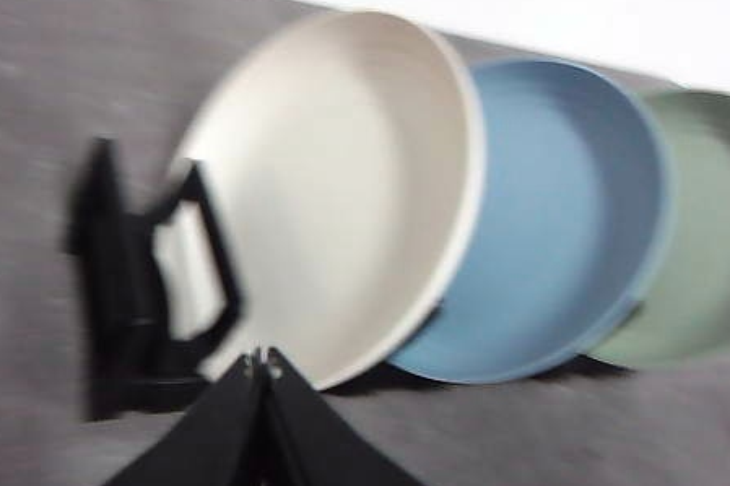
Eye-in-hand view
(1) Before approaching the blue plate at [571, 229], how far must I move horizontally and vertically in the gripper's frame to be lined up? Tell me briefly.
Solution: It's 17.4 cm right and 7.7 cm down.
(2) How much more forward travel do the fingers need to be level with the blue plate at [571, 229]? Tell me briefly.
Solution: Roughly 27.2 cm.
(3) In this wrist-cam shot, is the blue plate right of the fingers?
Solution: yes
